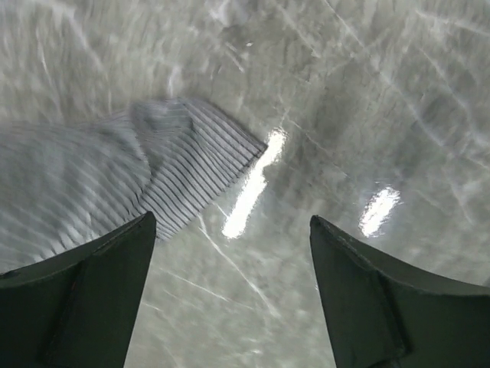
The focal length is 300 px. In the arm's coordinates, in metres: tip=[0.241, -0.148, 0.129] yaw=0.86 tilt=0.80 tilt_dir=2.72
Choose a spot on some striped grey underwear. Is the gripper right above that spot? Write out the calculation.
Striped grey underwear: pixel (162, 157)
Spot straight below the gripper: (277, 189)
Offset right in the image ≈ -0.089 m
Offset up in the image ≈ 0.027 m
Image right, in the arm's axes = (cos(yaw), sin(yaw)) = (cos(0.86), sin(0.86)) = (0.652, 0.758)
Image up, in the arm's axes = (-sin(yaw), cos(yaw)) = (-0.758, 0.652)
Move = offset right × image right + offset up × image up = -0.089 × (0.652, 0.758) + 0.027 × (-0.758, 0.652) = (-0.078, -0.050) m
Target = tip + move = (0.241, -0.148) + (-0.078, -0.050) = (0.163, -0.198) m
Distance to move = √((-0.078)² + (-0.050)²) = 0.093 m
Lined up (within 0.02 m)? 0.093 ≥ 0.02, so no
